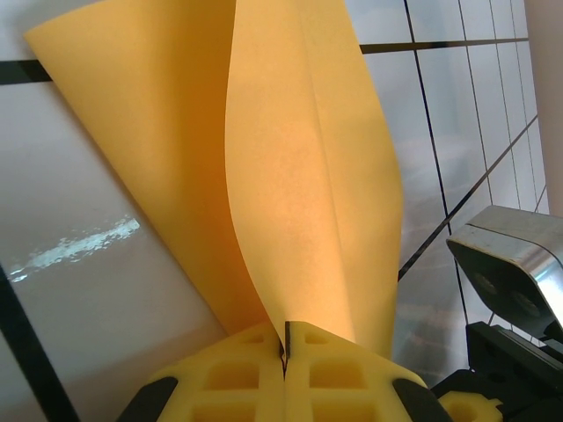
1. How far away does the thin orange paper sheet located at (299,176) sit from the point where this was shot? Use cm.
9.6
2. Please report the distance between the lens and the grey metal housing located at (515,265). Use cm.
10.4
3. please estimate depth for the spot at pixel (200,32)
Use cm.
7.9
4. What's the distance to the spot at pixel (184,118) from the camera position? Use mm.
80
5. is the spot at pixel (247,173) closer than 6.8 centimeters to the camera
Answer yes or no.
No.
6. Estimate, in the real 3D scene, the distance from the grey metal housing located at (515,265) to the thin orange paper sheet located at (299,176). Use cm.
7.1
